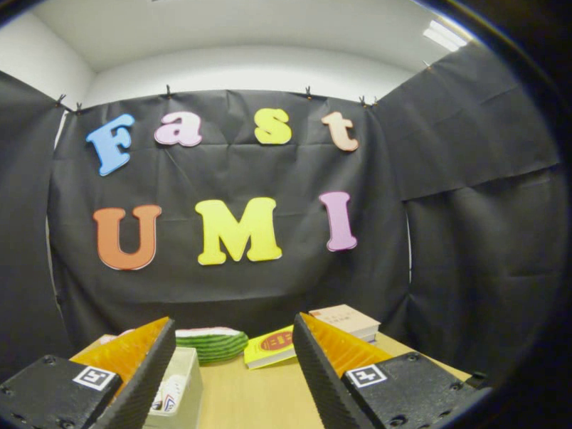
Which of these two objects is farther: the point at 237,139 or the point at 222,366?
the point at 237,139

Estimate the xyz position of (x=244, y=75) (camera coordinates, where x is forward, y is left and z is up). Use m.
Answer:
(1.265, 0.208, 1.087)

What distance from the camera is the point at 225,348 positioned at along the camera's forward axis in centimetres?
57.4

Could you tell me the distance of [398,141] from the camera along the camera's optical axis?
118.8 centimetres

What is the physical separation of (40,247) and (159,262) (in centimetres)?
63.6

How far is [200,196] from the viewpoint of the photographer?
3.134 feet

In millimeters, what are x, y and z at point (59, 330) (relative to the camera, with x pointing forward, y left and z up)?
(511, 1010, -627)

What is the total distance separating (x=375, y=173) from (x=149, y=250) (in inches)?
48.30

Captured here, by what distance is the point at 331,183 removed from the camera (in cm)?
113.9

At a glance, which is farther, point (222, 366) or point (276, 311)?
point (276, 311)

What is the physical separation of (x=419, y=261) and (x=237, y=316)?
3.276 ft

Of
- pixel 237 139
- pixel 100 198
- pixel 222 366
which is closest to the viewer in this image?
pixel 222 366

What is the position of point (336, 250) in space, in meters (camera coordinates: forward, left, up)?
(1.058, -0.242, -0.190)

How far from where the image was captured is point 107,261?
0.75 m

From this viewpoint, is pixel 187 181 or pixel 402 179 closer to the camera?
pixel 187 181

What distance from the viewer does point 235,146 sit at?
3.480 feet

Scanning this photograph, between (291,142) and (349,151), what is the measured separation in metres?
0.34

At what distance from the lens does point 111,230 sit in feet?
2.59

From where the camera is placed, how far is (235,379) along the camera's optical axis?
0.50 m

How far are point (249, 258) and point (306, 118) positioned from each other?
36.67 inches

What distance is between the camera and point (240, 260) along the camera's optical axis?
0.93 metres

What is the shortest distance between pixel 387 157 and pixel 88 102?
2062 millimetres

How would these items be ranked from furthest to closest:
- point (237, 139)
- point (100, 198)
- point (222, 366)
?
point (237, 139)
point (100, 198)
point (222, 366)
